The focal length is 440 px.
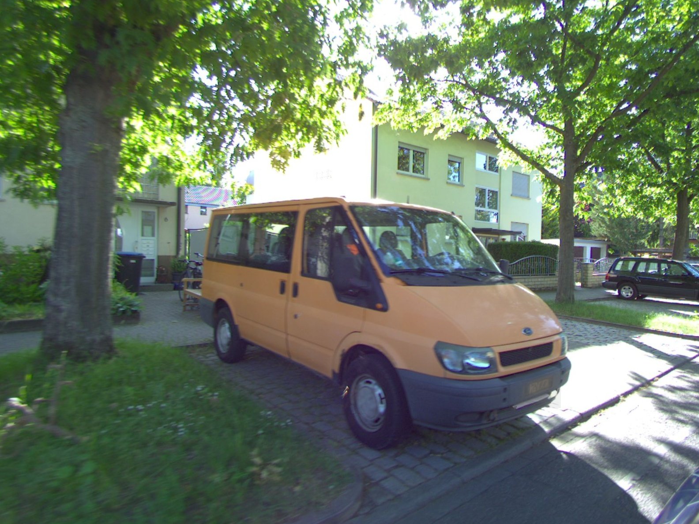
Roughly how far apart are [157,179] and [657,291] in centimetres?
1672

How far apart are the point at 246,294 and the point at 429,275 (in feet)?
8.33

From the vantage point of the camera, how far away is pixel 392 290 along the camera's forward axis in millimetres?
3390

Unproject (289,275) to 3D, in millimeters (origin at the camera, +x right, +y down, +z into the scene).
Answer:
(-613, 127, 4466)

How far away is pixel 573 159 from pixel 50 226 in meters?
13.6

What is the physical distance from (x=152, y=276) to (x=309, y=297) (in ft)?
33.0

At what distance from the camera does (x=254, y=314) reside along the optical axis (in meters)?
5.05

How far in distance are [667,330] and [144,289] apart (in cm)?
1245

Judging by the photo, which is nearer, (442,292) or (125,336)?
(442,292)

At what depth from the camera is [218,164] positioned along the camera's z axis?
6.34 metres

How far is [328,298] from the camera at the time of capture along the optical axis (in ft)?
13.0

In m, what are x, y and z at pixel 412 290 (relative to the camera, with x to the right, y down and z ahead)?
(0.48, 0.21, 3.32)

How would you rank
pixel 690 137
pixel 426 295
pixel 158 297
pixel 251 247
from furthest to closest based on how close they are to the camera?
pixel 690 137 > pixel 158 297 > pixel 251 247 > pixel 426 295

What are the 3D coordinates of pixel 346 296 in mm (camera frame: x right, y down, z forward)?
(-29, 285, 3766)

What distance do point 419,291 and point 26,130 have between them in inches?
204

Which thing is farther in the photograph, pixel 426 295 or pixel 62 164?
pixel 62 164

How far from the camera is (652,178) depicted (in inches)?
648

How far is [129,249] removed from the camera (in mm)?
12337

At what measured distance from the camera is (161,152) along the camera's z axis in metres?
5.86

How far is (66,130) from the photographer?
4232 millimetres

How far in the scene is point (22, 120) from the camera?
489 centimetres

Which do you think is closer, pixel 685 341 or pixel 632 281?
pixel 685 341

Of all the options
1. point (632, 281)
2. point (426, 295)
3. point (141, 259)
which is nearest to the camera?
point (426, 295)
